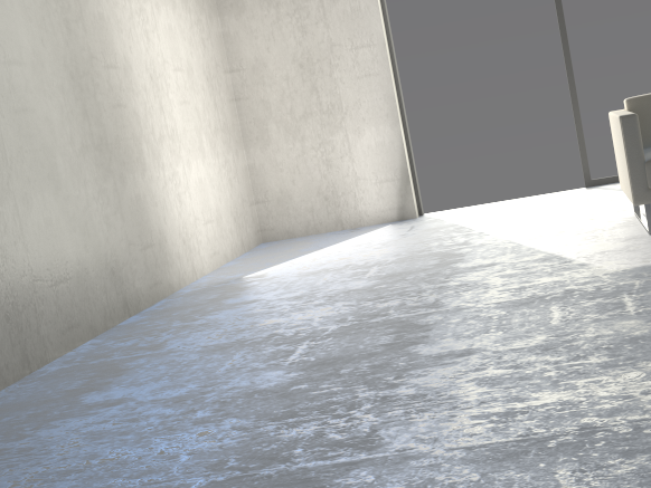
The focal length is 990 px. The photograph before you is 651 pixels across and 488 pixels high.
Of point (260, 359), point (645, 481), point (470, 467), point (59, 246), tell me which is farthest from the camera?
point (59, 246)

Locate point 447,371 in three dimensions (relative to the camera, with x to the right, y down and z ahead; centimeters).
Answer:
(37, 39, 301)

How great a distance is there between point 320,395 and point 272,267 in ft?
10.2

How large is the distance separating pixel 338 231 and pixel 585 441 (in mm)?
5234

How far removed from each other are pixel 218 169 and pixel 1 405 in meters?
3.33

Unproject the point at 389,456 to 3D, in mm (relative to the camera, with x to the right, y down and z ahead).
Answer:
(154, 503, 2379)

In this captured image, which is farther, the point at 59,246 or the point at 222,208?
the point at 222,208

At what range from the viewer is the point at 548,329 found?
325cm

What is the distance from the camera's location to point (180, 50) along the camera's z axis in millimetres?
6508

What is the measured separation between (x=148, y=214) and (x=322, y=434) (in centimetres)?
322

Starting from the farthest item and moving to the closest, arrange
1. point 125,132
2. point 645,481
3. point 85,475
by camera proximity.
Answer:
point 125,132
point 85,475
point 645,481

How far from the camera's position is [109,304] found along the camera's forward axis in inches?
198

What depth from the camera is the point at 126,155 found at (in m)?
5.48

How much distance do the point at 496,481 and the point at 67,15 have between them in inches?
148

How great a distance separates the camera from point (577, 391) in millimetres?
2561

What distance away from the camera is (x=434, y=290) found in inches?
171

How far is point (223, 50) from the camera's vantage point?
7363 millimetres

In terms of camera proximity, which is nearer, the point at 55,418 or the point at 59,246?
the point at 55,418

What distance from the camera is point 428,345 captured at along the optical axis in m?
3.37

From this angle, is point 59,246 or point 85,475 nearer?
point 85,475

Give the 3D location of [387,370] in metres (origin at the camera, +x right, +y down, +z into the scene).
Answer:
(0.20, 0.40, 3.16)

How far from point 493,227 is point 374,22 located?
2.00 metres

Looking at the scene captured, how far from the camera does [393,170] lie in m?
7.27
